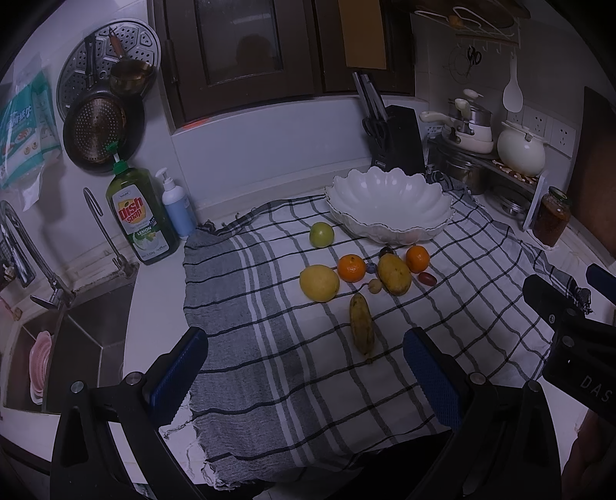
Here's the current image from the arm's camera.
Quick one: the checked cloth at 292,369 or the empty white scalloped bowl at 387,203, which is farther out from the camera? The empty white scalloped bowl sits farther back.
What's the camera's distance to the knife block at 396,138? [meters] Roughly 0.510m from the viewpoint.
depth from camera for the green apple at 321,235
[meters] It's 0.436m away.
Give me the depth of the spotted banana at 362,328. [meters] I'd say 0.299m.
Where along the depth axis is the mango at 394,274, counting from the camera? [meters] About 0.349m from the camera.
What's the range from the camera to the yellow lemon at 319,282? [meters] It's 0.336m away.
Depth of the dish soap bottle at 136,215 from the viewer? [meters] About 0.404m.
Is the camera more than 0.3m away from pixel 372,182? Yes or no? yes
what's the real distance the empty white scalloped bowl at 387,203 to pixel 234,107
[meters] ~0.455m
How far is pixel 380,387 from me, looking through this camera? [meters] Pixel 380,387 sits about 0.254m away.
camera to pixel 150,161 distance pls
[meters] The depth is 0.441m.
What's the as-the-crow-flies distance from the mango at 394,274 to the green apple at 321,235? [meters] The distance is about 0.155m.
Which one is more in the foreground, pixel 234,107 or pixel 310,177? The closer one is pixel 234,107.
